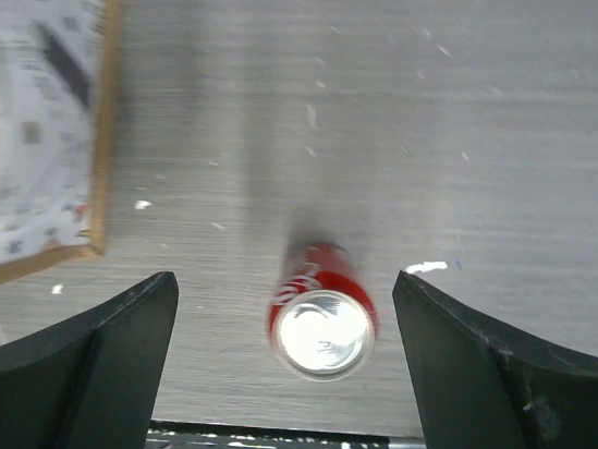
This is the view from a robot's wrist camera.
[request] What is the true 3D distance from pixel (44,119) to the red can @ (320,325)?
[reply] around 19.9 centimetres
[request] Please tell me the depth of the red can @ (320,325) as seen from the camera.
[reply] around 23.5 centimetres
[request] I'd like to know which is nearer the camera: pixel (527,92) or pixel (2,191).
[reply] pixel (2,191)
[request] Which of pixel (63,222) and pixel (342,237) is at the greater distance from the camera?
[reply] pixel (342,237)
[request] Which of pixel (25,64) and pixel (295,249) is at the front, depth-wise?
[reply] pixel (25,64)
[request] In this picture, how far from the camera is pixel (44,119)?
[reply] around 24.5 centimetres
